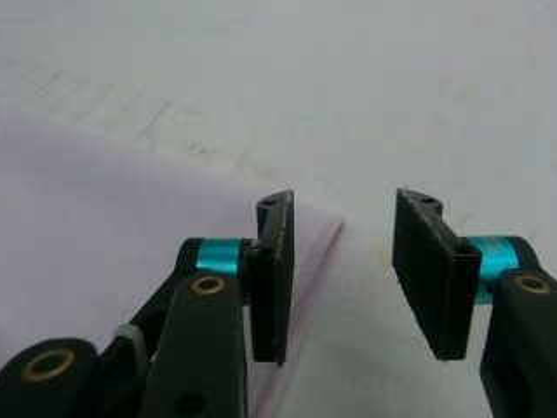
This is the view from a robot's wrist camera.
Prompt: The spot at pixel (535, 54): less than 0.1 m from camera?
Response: no

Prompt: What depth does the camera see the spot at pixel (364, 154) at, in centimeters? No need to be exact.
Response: ~16 cm

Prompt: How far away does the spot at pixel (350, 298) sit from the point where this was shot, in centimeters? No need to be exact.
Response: ~13 cm

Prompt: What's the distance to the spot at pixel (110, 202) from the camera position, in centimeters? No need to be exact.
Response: ~17 cm

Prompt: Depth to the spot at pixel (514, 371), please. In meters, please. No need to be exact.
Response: ~0.06 m

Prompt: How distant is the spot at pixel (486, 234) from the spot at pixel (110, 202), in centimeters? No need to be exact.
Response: ~15 cm

